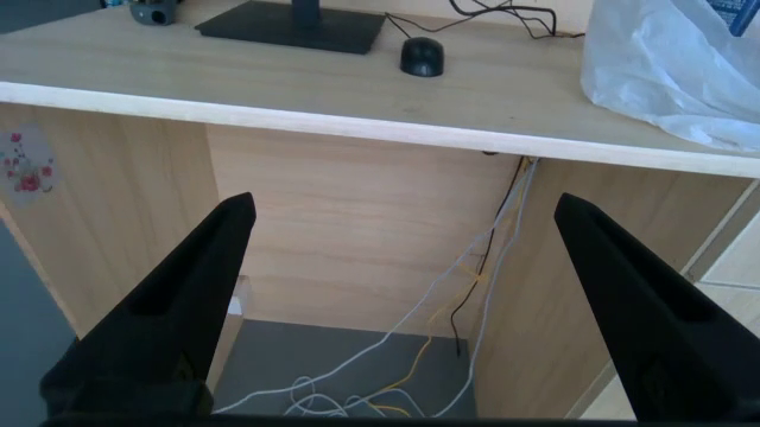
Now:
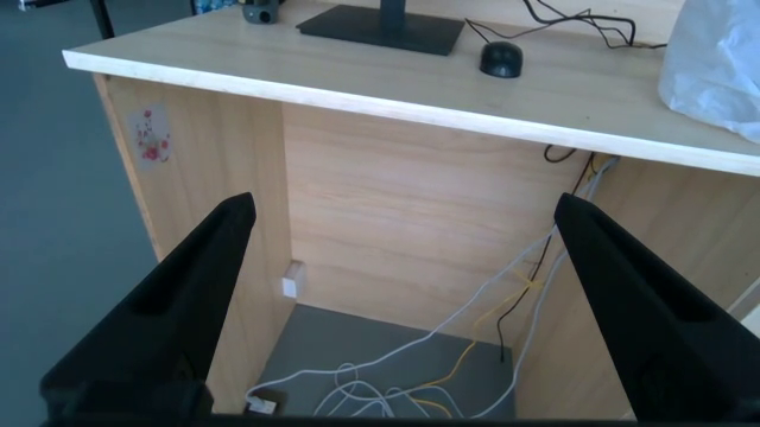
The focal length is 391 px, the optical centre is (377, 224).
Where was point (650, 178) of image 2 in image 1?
[581, 167]
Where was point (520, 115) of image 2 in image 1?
[441, 120]
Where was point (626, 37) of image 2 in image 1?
[548, 27]
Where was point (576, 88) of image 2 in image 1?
[500, 84]
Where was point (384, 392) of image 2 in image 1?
[342, 402]
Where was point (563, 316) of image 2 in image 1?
[511, 307]
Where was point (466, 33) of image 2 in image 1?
[386, 29]
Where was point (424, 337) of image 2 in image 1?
[381, 340]
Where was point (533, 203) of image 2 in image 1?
[475, 197]
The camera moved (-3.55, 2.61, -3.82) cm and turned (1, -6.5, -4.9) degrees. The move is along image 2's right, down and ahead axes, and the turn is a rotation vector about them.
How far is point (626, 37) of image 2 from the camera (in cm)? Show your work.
Match in image 1: (548, 27)
Lens distortion: small
Without the rotation = (548, 27) rotated by (-1, 6.5, 4.9) degrees = (619, 42)
Parallax in x = 619 - 626 = -7 px, too small to triangulate
Depth by eye ≈ 64.7 cm
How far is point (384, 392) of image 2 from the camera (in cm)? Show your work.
Match in image 1: (342, 402)
Lens distortion: small
Without the rotation = (342, 402) rotated by (-1, 6.5, 4.9) degrees = (371, 407)
Parallax in y = 407 - 392 = 15 px
Pixels from centre = 407 - 224 = 183 px
Depth = (focal length · move down - pixels from centre · move ahead) / parallax = (391 · 2.61 - 183 · (-3.82)) / 15 = (1020.51 - (-699.06)) / 15 = 1719.57 / 15 = 114.6 cm
